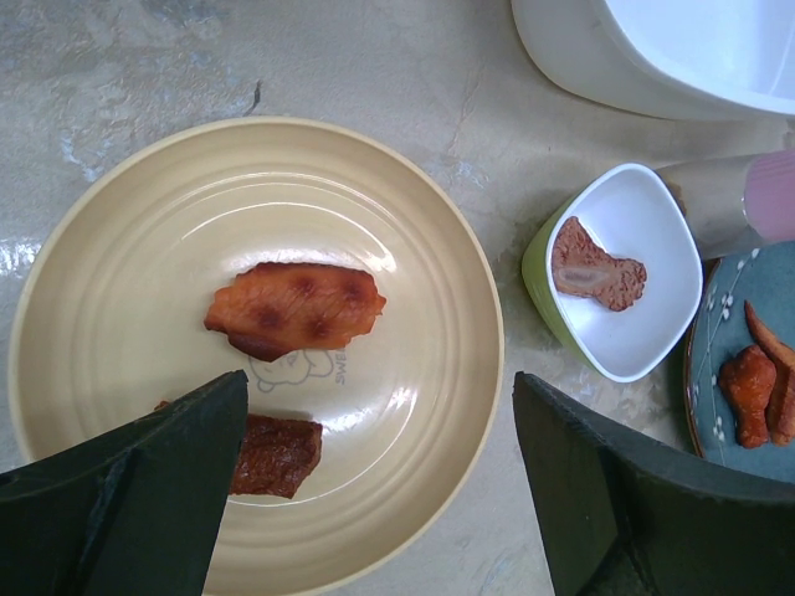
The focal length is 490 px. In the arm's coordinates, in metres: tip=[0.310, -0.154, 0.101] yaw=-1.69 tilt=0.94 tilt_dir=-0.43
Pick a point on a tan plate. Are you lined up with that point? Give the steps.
Tan plate: pixel (225, 198)
Spot straight below the gripper: (312, 359)
Error right in the image ≈ -0.040 m
Error up in the image ≈ 0.072 m
Image right, in the arm's axes = (cos(yaw), sin(yaw)) = (cos(-1.69), sin(-1.69)) = (-0.119, -0.993)
Image up, in the arm's axes = (-sin(yaw), cos(yaw)) = (0.993, -0.119)
Move = error right * image right + error up * image up = -0.040 * (-0.119, -0.993) + 0.072 * (0.993, -0.119) = (0.076, 0.031) m
New position = tip + move = (0.310, -0.154) + (0.076, 0.031) = (0.386, -0.123) m
Length of the move = sqrt(0.076^2 + 0.031^2) = 0.082 m
Lined up (within 0.02 m)? 0.082 >= 0.02, so no
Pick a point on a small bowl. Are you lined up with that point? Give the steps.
Small bowl: pixel (627, 210)
Spot straight below the gripper: (312, 359)
Error right in the image ≈ 0.176 m
Error up in the image ≈ 0.083 m
Image right, in the arm's axes = (cos(yaw), sin(yaw)) = (cos(-1.69), sin(-1.69)) = (-0.119, -0.993)
Image up, in the arm's axes = (-sin(yaw), cos(yaw)) = (0.993, -0.119)
Move = error right * image right + error up * image up = 0.176 * (-0.119, -0.993) + 0.083 * (0.993, -0.119) = (0.061, -0.185) m
New position = tip + move = (0.310, -0.154) + (0.061, -0.185) = (0.371, -0.339) m
Length of the move = sqrt(0.061^2 + (-0.185)^2) = 0.195 m
Lined up (within 0.02 m)? 0.195 >= 0.02, so no
